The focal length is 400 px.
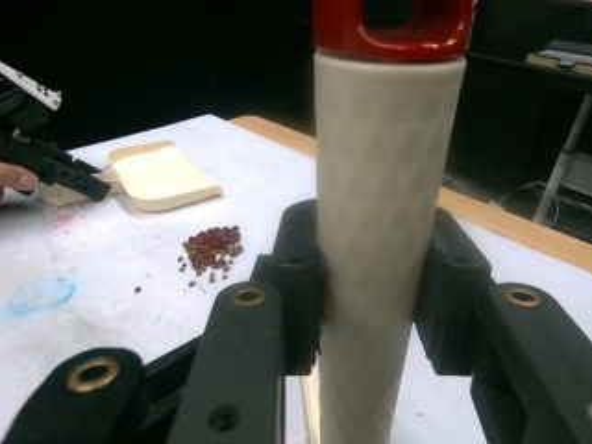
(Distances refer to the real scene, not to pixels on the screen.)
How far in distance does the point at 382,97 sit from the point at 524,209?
188.7 centimetres

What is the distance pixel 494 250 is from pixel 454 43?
42.0 centimetres

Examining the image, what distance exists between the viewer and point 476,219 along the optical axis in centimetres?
51.0

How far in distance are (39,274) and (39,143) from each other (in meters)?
0.16

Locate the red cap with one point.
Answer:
(393, 26)

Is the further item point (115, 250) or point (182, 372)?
point (115, 250)

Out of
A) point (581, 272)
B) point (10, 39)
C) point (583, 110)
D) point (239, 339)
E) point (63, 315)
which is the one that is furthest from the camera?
point (583, 110)

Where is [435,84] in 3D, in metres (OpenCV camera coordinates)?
(0.022, -0.022, 0.062)

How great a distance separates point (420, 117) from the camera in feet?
0.21

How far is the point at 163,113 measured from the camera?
134.1cm

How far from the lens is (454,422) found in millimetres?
270

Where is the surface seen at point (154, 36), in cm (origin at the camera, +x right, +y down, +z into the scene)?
(-41.9, -55.5, 123.3)

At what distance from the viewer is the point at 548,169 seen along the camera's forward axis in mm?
1542

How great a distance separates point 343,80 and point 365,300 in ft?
0.15

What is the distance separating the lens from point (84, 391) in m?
0.06

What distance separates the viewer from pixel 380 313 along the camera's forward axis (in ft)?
0.28

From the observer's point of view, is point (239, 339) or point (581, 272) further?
point (581, 272)

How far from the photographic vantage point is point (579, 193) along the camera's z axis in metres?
1.50
